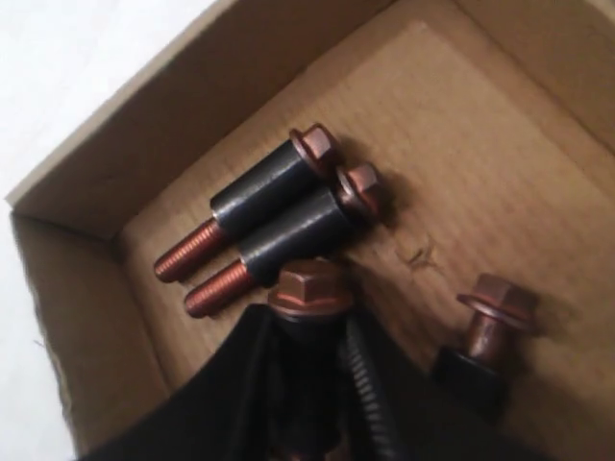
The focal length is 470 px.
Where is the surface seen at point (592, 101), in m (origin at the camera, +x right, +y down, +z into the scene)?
(0.071, -0.027, 0.118)

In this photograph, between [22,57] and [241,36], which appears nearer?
[241,36]

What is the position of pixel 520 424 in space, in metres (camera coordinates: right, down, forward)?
(0.053, 0.054, 0.119)

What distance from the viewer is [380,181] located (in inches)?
5.26

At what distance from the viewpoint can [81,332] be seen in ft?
0.473

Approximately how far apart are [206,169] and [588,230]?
12.2 cm

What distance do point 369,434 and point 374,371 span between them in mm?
14

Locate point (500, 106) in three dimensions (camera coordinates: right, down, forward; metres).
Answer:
(0.057, -0.031, 0.139)

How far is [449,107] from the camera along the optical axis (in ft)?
0.476

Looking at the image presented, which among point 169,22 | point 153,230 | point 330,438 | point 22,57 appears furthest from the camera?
point 22,57

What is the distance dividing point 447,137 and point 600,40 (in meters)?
0.048

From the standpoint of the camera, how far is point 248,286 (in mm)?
147

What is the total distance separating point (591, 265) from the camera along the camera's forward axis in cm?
12.1

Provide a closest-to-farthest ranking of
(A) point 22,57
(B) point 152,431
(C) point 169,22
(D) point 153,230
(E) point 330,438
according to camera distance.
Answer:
(B) point 152,431 < (E) point 330,438 < (D) point 153,230 < (C) point 169,22 < (A) point 22,57

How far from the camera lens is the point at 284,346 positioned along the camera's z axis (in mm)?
108

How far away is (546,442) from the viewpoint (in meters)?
0.116

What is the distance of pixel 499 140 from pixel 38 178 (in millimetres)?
138

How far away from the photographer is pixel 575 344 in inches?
4.68

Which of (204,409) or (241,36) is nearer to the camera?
(204,409)

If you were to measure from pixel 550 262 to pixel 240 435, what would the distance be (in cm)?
9.5

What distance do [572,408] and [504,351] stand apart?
0.073 ft

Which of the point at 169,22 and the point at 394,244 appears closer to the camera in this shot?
the point at 394,244

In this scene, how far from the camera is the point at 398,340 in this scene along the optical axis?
135 mm
